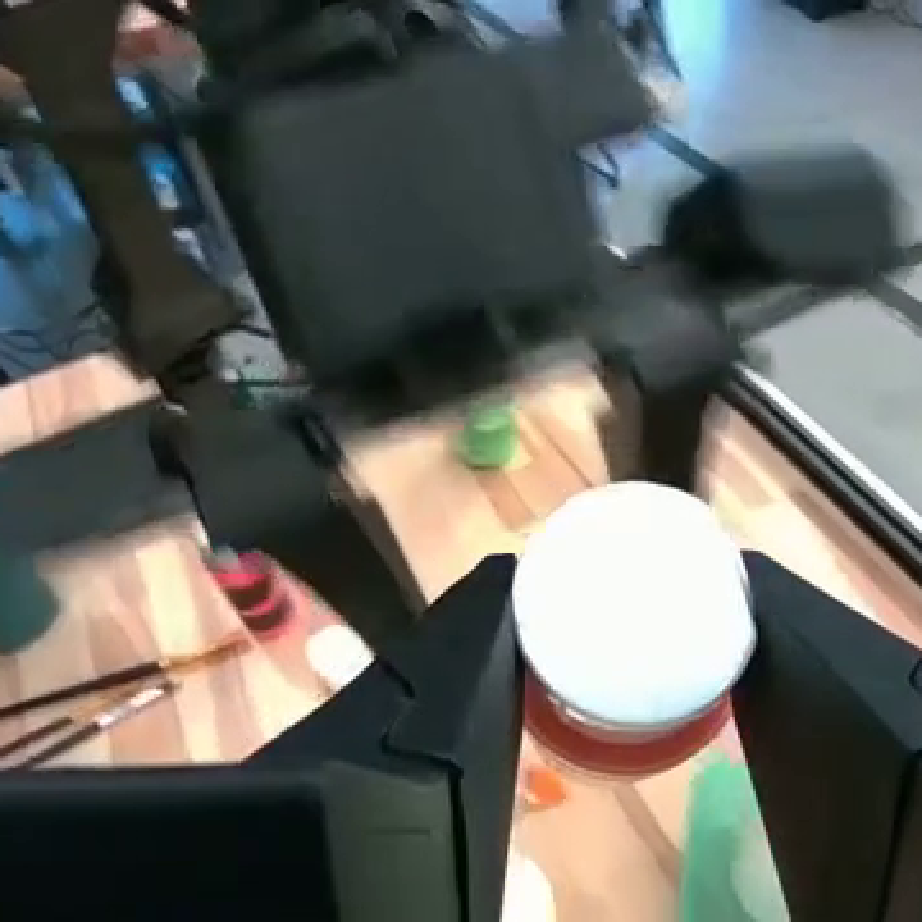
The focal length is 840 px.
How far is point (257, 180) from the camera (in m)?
0.150
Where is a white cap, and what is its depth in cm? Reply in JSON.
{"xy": [631, 577], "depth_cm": 9.1}
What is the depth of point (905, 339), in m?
2.006
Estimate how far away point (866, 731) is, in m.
0.069
